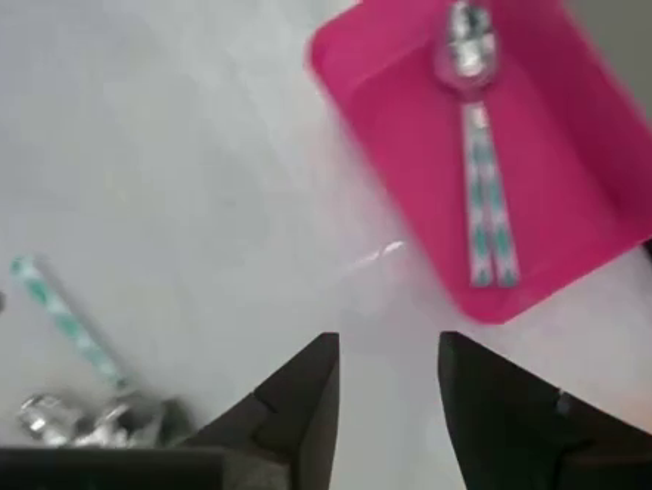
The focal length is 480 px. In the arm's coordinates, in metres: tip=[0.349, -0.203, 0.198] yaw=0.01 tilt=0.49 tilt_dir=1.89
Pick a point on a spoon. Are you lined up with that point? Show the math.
Spoon: at (465, 61)
Where the gripper would land: (408, 329)
Offset right in the picture ≈ 0.039 m
Offset up in the picture ≈ 0.165 m
Picture right, in the arm's axes = (cos(yaw), sin(yaw)) = (cos(0.01), sin(0.01)) = (1.000, 0.010)
Picture up, in the arm's axes = (-sin(yaw), cos(yaw)) = (-0.010, 1.000)
Move = offset right · picture right + offset up · picture up = 0.039 · (1.000, 0.010) + 0.165 · (-0.010, 1.000) = (0.037, 0.165) m
Goal = tip + move = (0.349, -0.203) + (0.037, 0.165) = (0.386, -0.038) m
Length of the move = √(0.037² + 0.165²) = 0.169 m
Lined up (within 0.02 m)? 0.169 ≥ 0.02, so no
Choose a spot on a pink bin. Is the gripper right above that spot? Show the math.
Pink bin: at (593, 177)
Where the gripper would land: (408, 329)
Offset right in the picture ≈ 0.115 m
Offset up in the picture ≈ 0.093 m
Picture right, in the arm's axes = (cos(yaw), sin(yaw)) = (cos(0.01), sin(0.01)) = (1.000, 0.010)
Picture up, in the arm's axes = (-sin(yaw), cos(yaw)) = (-0.010, 1.000)
Move = offset right · picture right + offset up · picture up = 0.115 · (1.000, 0.010) + 0.093 · (-0.010, 1.000) = (0.114, 0.094) m
Goal = tip + move = (0.349, -0.203) + (0.114, 0.094) = (0.463, -0.109) m
Length of the move = √(0.114² + 0.094²) = 0.148 m
Lined up (within 0.02 m)? 0.148 ≥ 0.02, so no
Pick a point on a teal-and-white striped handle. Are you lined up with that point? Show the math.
Teal-and-white striped handle: at (25, 270)
Where the gripper would land: (408, 329)
Offset right in the picture ≈ -0.277 m
Offset up in the picture ≈ 0.042 m
Picture right, in the arm's axes = (cos(yaw), sin(yaw)) = (cos(0.01), sin(0.01)) = (1.000, 0.010)
Picture up, in the arm's axes = (-sin(yaw), cos(yaw)) = (-0.010, 1.000)
Move = offset right · picture right + offset up · picture up = -0.277 · (1.000, 0.010) + 0.042 · (-0.010, 1.000) = (-0.277, 0.039) m
Goal = tip + move = (0.349, -0.203) + (-0.277, 0.039) = (0.072, -0.164) m
Length of the move = √((-0.277)² + 0.039²) = 0.280 m
Lined up (within 0.02 m)? 0.280 ≥ 0.02, so no
